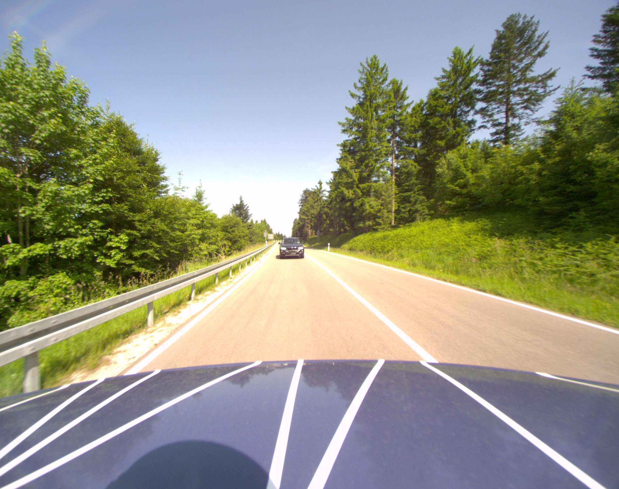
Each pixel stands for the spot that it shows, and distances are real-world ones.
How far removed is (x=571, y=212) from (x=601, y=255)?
5.17 meters

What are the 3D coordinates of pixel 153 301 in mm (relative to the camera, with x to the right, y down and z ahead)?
(-2992, 1091, 4483)

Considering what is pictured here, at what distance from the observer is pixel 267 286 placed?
854 cm

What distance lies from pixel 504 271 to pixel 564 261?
61.3 inches

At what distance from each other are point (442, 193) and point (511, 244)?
1652 cm

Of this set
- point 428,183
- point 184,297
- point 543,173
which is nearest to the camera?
point 184,297

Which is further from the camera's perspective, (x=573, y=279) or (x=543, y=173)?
(x=543, y=173)

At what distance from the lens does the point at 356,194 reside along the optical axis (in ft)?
101

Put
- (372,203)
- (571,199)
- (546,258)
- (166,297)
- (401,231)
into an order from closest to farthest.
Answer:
(166,297)
(546,258)
(571,199)
(401,231)
(372,203)

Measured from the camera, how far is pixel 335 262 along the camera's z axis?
1660 centimetres

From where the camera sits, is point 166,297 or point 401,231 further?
point 401,231

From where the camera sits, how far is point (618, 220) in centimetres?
958

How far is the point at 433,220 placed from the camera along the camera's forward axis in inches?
1014

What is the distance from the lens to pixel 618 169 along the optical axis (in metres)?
9.23

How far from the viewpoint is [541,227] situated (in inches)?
460

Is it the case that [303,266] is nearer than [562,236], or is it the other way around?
[562,236]

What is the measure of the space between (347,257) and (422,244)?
6464 millimetres

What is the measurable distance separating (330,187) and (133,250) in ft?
158

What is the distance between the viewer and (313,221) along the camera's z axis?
70.8m

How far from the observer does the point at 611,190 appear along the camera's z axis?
31.4 ft

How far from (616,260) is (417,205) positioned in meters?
18.5

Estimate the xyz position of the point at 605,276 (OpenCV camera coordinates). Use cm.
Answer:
(795, 86, 672)

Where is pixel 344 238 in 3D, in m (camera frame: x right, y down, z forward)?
(5.81, -1.01, 40.85)
